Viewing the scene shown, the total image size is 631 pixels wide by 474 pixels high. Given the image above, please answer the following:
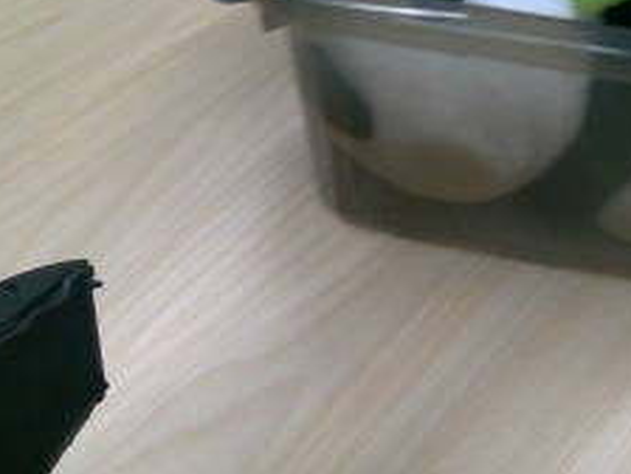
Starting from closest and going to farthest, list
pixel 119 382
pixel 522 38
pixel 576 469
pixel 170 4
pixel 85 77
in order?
pixel 522 38, pixel 576 469, pixel 119 382, pixel 85 77, pixel 170 4

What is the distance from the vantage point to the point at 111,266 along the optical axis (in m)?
0.265

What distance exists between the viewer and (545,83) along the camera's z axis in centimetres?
16.9

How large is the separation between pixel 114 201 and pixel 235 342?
91 mm

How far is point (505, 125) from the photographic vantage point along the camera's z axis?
0.190 meters

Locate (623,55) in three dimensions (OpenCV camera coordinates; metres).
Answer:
(0.073, -0.043, 0.141)

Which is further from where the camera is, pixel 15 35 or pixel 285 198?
pixel 15 35

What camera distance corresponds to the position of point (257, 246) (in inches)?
10.56

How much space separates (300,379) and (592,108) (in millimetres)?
141

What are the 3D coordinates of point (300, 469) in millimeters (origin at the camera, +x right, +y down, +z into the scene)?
(-5, 84, 220)

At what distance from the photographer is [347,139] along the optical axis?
8.71 inches

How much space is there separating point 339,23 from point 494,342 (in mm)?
144

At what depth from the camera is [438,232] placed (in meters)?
0.259

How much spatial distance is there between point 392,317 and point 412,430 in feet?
0.151

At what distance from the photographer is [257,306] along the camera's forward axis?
0.253m

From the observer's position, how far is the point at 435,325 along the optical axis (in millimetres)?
246

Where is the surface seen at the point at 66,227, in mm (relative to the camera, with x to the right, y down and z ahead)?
(-110, -4, 277)

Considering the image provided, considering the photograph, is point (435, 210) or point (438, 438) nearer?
point (438, 438)

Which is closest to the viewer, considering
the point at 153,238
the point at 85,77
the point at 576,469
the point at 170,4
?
the point at 576,469

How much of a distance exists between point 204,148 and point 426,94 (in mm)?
141

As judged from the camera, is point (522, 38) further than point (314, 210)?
No

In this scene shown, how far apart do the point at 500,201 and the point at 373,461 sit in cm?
10.7

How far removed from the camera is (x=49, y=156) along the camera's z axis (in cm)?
29.8
